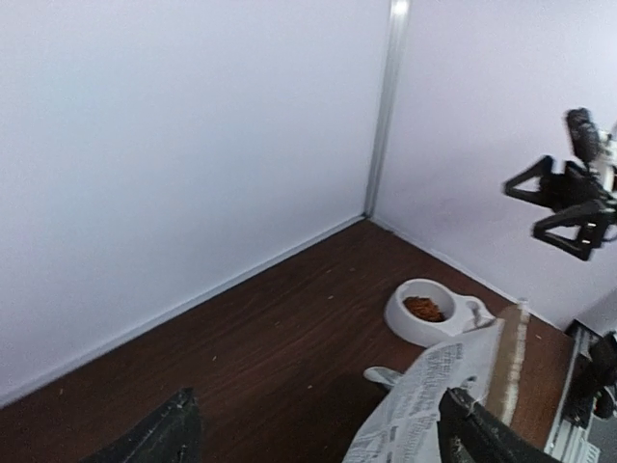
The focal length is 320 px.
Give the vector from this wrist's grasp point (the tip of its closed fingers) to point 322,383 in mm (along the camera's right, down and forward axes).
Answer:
(8, 192, 431)

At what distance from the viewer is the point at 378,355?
22.83 inches

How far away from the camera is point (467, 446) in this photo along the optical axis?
0.07 meters

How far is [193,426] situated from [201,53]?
1.759 ft

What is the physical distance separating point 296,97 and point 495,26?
502 mm

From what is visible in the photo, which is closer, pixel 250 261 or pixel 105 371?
pixel 105 371

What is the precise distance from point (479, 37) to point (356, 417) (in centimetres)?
84.2

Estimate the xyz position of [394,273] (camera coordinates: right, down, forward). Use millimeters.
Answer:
(193, 79, 787)

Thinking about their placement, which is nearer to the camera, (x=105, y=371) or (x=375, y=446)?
(x=375, y=446)

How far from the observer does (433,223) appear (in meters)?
0.89

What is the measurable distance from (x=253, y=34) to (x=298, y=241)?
1.701 feet

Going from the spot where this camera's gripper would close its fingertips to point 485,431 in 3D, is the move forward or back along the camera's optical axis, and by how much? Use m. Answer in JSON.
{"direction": "back", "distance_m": 0.030}

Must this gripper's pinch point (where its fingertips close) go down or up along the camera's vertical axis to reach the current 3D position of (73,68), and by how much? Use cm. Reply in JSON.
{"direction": "up", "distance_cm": 29.1}

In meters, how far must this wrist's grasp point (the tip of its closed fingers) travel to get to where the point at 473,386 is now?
0.22

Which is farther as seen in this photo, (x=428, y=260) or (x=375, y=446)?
(x=428, y=260)

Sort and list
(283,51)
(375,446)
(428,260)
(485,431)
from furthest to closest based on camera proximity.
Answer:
(428,260) → (283,51) → (375,446) → (485,431)

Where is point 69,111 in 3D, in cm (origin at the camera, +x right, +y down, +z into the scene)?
(-34.7, -18.2, 34.0)

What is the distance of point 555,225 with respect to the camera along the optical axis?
0.862ft

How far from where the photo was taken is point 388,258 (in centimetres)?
83.5

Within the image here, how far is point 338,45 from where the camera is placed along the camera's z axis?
0.65 metres

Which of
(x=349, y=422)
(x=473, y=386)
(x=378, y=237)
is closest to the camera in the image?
(x=473, y=386)

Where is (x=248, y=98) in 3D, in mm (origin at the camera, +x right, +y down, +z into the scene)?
(-128, -264, 555)

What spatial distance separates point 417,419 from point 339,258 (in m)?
0.56

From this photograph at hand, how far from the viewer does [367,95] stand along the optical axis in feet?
2.61

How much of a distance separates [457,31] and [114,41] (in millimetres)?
730

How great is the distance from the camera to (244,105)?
0.56 metres

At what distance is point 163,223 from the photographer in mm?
540
